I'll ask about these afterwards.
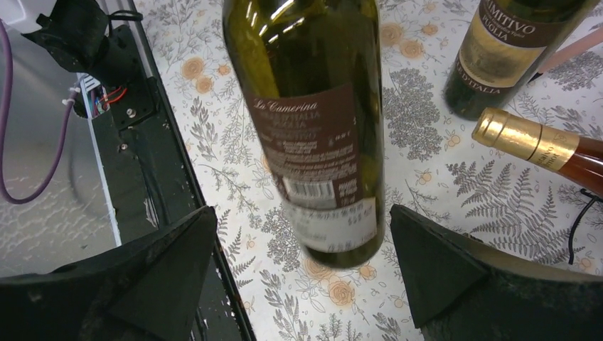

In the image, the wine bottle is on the right.
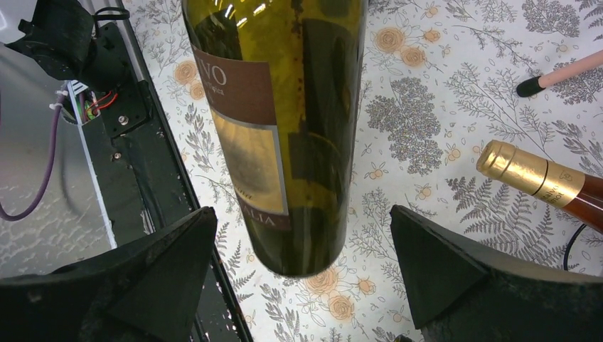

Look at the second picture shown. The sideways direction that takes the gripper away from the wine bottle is left.
